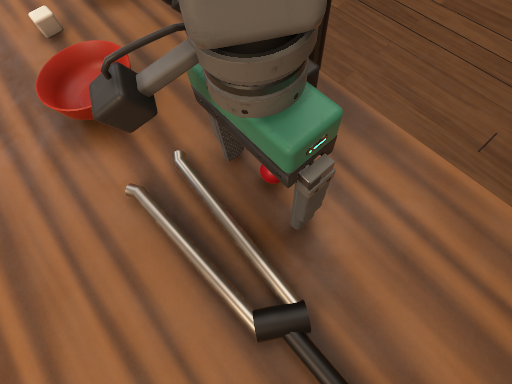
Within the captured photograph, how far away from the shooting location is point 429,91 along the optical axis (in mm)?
1332

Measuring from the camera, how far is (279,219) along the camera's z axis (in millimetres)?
318

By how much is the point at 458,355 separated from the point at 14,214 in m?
0.472

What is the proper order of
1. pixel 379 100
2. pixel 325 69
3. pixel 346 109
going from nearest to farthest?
pixel 346 109, pixel 379 100, pixel 325 69

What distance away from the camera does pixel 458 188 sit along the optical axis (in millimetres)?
319

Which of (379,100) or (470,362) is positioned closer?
(470,362)

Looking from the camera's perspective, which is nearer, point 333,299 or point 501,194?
point 333,299

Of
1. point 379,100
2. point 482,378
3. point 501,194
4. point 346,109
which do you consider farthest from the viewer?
point 379,100

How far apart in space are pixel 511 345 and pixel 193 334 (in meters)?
0.278

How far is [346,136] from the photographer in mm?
356

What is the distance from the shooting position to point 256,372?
261 mm

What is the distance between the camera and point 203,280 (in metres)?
0.297

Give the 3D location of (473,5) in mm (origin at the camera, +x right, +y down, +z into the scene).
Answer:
(1123, -963, 1542)

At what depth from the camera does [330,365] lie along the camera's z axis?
24.2cm

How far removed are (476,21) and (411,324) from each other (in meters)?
1.835

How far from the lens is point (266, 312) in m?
0.258

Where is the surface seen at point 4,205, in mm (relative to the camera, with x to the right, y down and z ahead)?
(-292, 16, 347)

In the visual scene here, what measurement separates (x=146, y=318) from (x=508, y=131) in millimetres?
1517

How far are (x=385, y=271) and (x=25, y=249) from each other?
0.376 m

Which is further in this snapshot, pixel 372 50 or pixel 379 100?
pixel 372 50

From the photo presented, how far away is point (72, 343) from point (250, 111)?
27.5 centimetres

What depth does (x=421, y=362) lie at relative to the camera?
25.6cm

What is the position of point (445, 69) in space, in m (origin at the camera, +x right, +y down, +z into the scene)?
(0.874, -0.565, 1.378)
